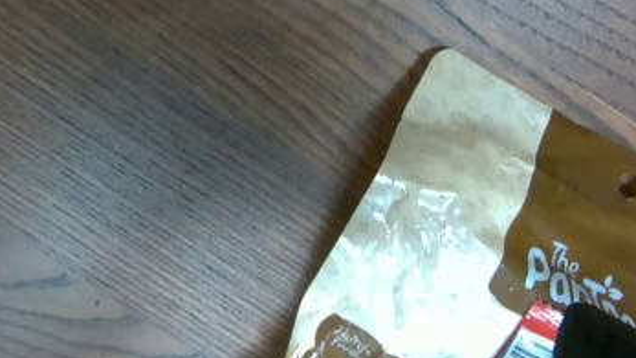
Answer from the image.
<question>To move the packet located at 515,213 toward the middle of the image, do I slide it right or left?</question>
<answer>Left</answer>
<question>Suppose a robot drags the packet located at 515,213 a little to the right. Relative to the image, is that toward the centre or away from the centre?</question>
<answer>Away from the centre</answer>
